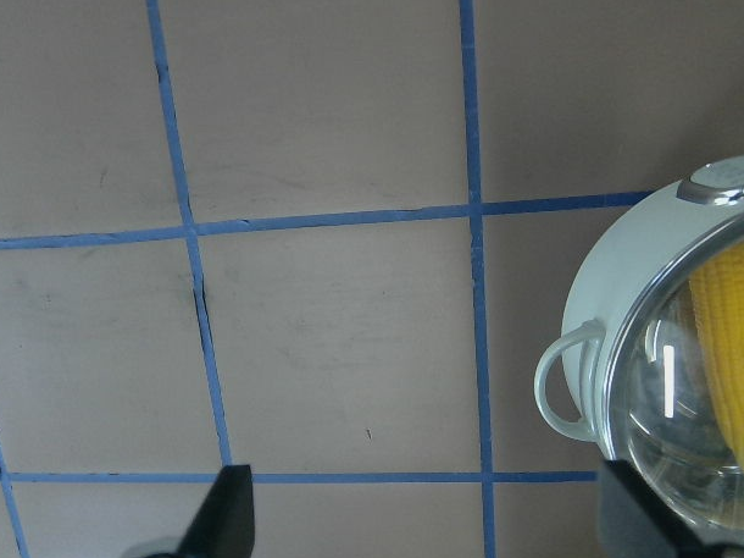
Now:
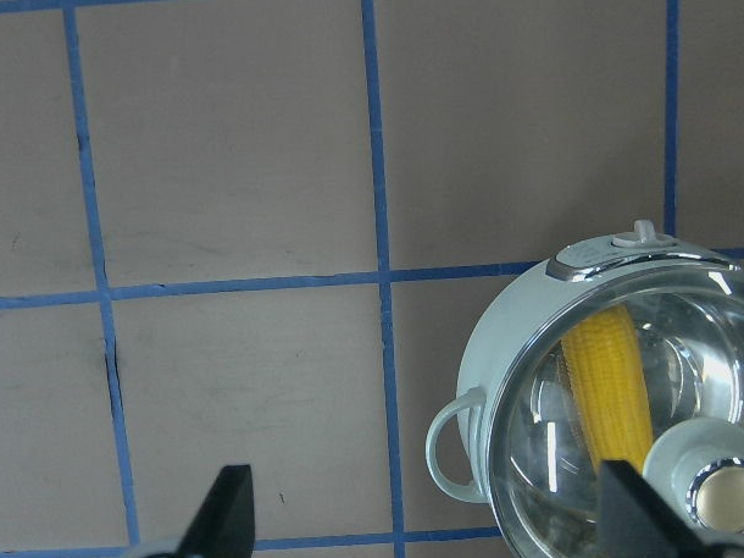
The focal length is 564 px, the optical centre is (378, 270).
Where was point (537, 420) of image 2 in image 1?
[651, 360]
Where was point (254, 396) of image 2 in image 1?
[340, 333]
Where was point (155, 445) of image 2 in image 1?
[244, 378]
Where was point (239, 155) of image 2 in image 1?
[321, 80]
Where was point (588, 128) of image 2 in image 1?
[717, 34]
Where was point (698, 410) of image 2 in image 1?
out of view
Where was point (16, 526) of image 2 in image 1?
[119, 451]
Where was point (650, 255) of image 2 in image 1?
out of view
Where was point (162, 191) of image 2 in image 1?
[243, 121]
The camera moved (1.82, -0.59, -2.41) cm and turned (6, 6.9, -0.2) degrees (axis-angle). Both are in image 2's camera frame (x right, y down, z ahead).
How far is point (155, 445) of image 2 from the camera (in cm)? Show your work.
Match in image 1: (244, 378)
Lens distortion: small
Without the rotation = (244, 378) rotated by (-6, -6.9, 0.2) degrees = (164, 446)
Parallax in x = 164 − 155 = 9 px, too small to triangulate
Depth ≈ 50.0 cm
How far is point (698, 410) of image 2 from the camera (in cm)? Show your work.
Match in image 1: out of view, so can't triangulate
Depth ≈ 43.5 cm
